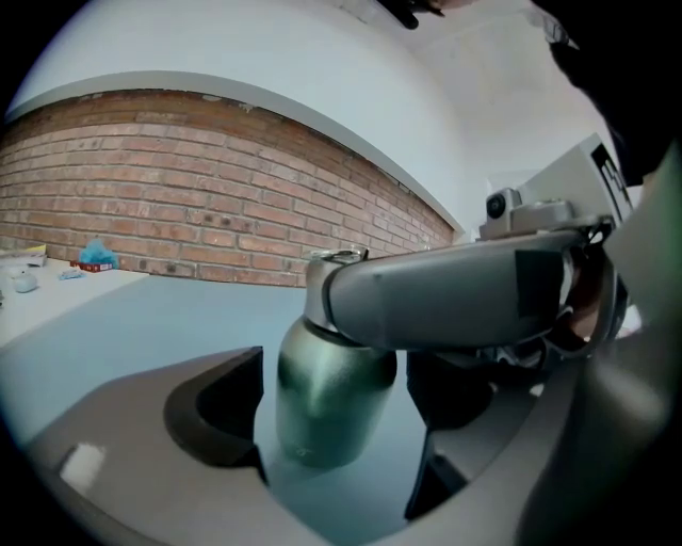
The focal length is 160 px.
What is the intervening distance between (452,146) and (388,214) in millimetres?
1109

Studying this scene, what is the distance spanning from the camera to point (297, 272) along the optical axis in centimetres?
63.1

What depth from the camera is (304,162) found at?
571mm

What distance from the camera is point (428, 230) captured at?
3.772 feet

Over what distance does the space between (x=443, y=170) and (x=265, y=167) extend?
1209 millimetres

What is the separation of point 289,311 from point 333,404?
322 mm

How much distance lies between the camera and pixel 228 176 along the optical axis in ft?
1.435

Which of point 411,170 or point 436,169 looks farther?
point 436,169

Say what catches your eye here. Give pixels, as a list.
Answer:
- brick wall (160, 203)

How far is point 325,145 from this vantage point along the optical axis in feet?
1.976

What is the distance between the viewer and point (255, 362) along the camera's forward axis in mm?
90

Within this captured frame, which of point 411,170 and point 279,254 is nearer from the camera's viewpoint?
point 279,254

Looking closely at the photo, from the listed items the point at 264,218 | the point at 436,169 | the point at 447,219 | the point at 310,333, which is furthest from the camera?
the point at 447,219

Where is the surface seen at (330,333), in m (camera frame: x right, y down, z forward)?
(-0.004, 0.033, 0.084)

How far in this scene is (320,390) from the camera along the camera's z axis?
78 mm

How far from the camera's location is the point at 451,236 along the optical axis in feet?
4.673

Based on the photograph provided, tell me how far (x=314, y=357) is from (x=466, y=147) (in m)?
2.392

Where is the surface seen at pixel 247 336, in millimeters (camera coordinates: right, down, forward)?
(-147, 103, 231)
